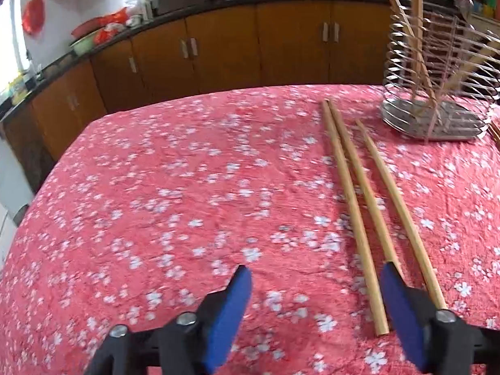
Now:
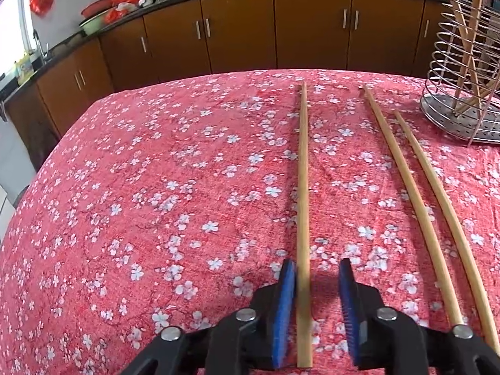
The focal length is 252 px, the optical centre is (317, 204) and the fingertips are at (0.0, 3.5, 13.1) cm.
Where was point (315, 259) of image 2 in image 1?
[278, 242]
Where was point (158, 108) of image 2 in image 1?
[149, 128]
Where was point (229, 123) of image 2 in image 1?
[211, 139]
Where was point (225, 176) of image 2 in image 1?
[208, 183]
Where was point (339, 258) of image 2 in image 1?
[299, 242]
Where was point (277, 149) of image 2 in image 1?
[250, 158]
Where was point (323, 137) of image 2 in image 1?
[290, 146]
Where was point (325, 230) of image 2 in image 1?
[287, 219]
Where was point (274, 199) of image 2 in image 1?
[246, 199]
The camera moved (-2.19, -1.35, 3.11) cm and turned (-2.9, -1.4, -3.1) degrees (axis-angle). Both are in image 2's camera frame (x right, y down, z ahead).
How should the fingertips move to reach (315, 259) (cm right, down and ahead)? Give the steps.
In image 1: (278, 242)
Lens distortion: small
Without the rotation = (278, 242) rotated by (2.9, 1.4, 3.1) degrees = (283, 227)
Disparity in x = 283 − 315 = -32 px
Pixels from centre = 283 − 317 = -34 px
Depth = (focal length × move right − pixels from centre × move ahead) / disparity = (252 × (-2.19) − (-34) × 3.11) / (-32) = (-551.88 − (-105.74)) / (-32) = -446.14 / (-32) = 13.9 cm
Right of the camera = (x − centre x) × depth / focal length = (315 − 317) × 13.9 / 252 = -0.1 cm
Down from the camera = (y − centre y) × depth / focal length = (259 − 204) × 13.9 / 252 = 3.0 cm
From the fingertips = (right, down, depth) − fingertips = (-0.1, 3.0, 13.9) − (0.0, 3.5, 13.1) = (-0.1, -0.5, 0.8) cm
Would the fingertips close on that exact spot? maybe
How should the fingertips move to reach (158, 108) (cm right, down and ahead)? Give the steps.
In image 1: (149, 128)
Lens distortion: too large to triangulate
Depth ≈ 24.3 cm
Right of the camera ≈ -19.2 cm
Down from the camera ≈ -11.5 cm
From the fingertips = (right, down, depth) − fingertips = (-19.2, -11.5, 24.3) − (0.0, 3.5, 13.1) = (-19.2, -15.0, 11.2) cm
Would the fingertips close on that exact spot? no
